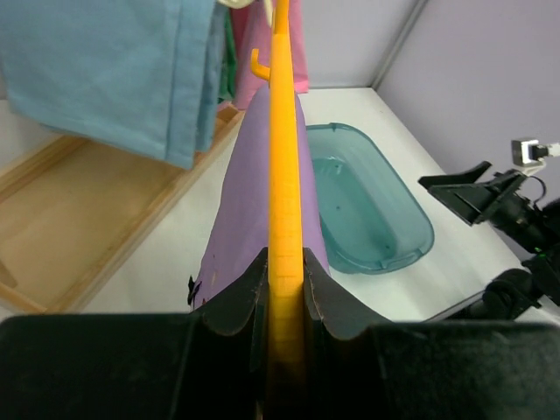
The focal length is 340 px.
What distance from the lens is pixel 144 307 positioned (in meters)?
0.525

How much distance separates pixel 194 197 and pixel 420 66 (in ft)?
2.605

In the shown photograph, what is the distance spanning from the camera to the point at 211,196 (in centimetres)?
68.8

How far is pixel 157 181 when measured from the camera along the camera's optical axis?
66.2 centimetres

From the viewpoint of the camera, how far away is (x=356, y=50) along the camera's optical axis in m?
1.034

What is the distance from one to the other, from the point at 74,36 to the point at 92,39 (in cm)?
1.9

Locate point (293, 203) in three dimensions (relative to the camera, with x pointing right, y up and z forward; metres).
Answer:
(0.003, 0.002, 0.111)

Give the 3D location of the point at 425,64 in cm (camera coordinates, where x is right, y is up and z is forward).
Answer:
(41.9, 43.4, 100.6)

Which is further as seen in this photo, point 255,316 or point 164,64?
point 164,64

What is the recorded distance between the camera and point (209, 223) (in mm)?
649

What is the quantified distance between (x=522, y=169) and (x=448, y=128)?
505mm

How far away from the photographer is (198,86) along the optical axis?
40.9 cm

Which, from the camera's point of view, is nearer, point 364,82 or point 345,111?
point 345,111

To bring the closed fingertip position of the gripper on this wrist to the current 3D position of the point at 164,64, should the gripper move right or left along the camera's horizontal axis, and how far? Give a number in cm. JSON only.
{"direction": "left", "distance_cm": 13.9}

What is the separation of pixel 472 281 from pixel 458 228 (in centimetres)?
14.6

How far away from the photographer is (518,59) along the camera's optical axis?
79.5 cm

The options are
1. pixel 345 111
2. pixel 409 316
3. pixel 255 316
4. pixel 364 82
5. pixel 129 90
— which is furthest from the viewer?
pixel 364 82

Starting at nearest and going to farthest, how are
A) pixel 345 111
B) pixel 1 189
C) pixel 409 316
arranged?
1. pixel 1 189
2. pixel 409 316
3. pixel 345 111

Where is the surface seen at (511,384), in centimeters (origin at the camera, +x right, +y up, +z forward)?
(2.0, -1.5, 3.0)

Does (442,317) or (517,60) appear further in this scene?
(517,60)

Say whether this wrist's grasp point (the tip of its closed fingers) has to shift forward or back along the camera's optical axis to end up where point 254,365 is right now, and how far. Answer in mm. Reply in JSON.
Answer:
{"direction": "back", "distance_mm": 79}

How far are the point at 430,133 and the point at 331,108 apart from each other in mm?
316

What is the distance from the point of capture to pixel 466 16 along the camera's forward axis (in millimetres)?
877

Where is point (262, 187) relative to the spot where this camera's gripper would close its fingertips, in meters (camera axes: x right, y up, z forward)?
(-0.015, 0.033, 0.059)

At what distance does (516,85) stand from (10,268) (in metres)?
1.080

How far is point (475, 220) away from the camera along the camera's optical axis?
507mm

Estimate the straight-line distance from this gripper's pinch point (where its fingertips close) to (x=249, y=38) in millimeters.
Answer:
362
